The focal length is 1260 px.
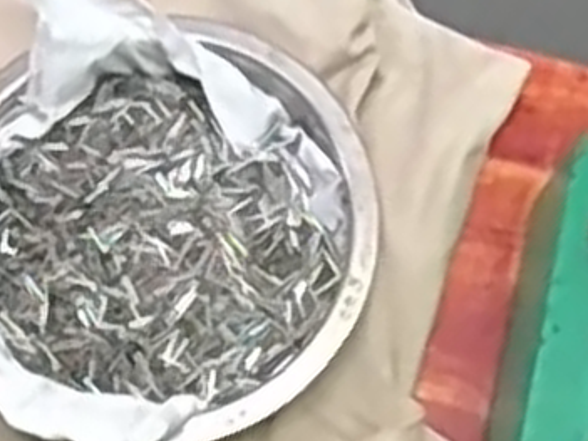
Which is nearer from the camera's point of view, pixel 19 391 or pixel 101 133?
pixel 19 391

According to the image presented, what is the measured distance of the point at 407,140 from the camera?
37.7cm

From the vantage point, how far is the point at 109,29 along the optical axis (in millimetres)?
356

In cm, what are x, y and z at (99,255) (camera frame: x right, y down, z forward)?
(-5.5, 1.0, 35.9)

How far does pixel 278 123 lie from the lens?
1.221ft

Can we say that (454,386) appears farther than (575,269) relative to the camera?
Yes

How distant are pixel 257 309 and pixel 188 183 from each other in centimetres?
4.3

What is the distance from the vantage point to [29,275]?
0.357 metres

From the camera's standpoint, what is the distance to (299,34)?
36.9cm

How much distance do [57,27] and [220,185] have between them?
2.54 inches

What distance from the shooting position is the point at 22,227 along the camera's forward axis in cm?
36.2

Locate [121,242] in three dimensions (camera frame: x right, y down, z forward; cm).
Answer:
(-4.9, 0.6, 35.9)

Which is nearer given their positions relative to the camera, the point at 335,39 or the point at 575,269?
the point at 575,269

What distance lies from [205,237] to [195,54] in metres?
0.053

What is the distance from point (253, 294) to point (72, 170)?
0.213ft

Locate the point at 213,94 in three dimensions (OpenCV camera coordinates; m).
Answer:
(-0.024, -0.037, 0.368)

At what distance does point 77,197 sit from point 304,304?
2.86 inches

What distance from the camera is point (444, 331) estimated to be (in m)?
0.368

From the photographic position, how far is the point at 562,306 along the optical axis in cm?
31.7

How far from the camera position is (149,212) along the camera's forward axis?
0.361 meters

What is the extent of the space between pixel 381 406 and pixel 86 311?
0.087 m
